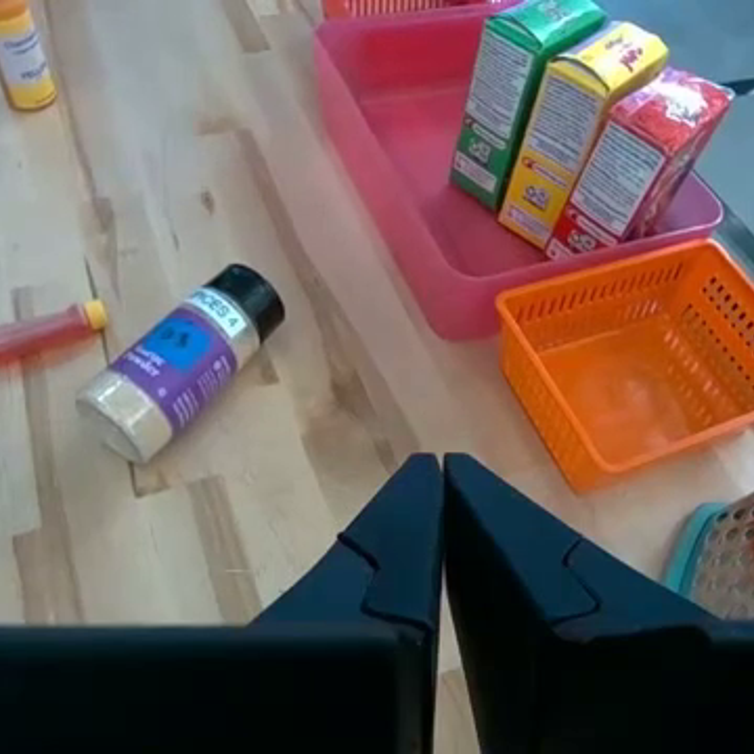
Which of the purple-labelled jar and the orange basket is at the greater distance from the camera? orange basket
I'm curious how long the purple-labelled jar is. (in mm) Leave out the unit. 115
I'm curious how wide the purple-labelled jar is. (in mm) Leave out the unit. 48
